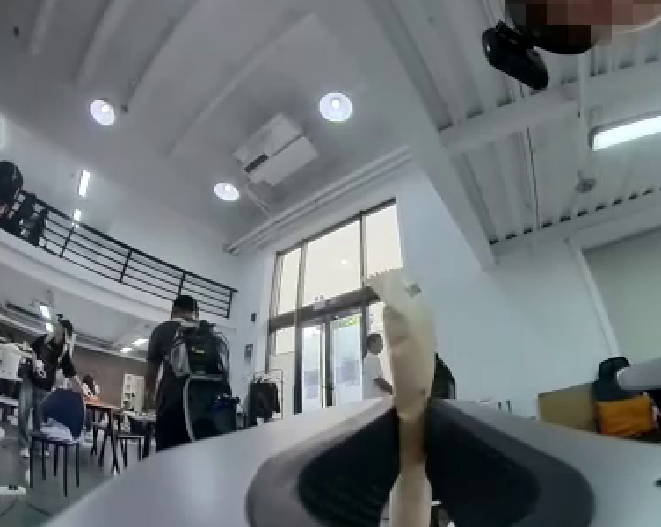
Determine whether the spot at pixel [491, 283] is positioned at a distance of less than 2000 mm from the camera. No.
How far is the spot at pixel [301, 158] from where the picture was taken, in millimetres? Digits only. 5050
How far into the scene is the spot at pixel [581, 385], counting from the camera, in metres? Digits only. 1.683
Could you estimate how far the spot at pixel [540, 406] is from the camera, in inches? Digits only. 74.1
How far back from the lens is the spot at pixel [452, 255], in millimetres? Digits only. 3368
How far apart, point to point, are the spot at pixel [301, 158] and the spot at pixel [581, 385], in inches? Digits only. 217.7
